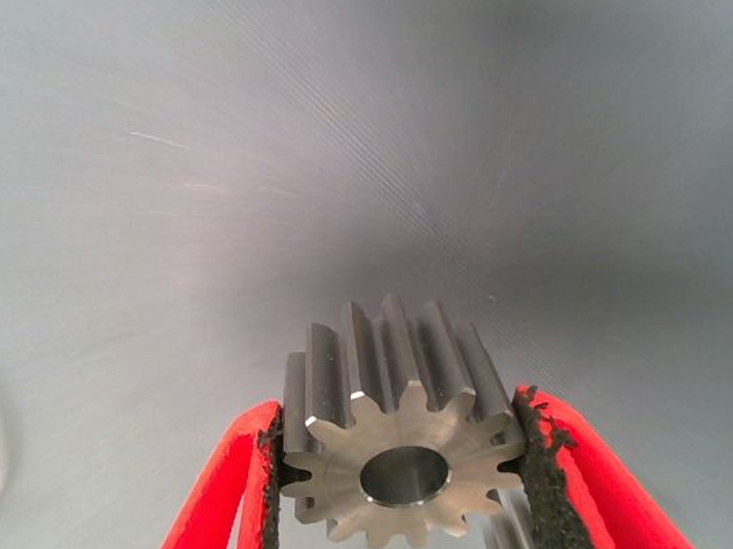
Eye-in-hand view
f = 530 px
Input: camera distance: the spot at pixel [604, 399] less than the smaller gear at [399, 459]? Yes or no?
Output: No
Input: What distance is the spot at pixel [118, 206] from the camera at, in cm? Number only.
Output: 13.5
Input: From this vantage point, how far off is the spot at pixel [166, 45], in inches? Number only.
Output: 4.9
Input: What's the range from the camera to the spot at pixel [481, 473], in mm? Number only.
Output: 88
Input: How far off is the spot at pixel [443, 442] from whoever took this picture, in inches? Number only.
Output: 3.3
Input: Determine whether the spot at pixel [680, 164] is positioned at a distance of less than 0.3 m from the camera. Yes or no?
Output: Yes
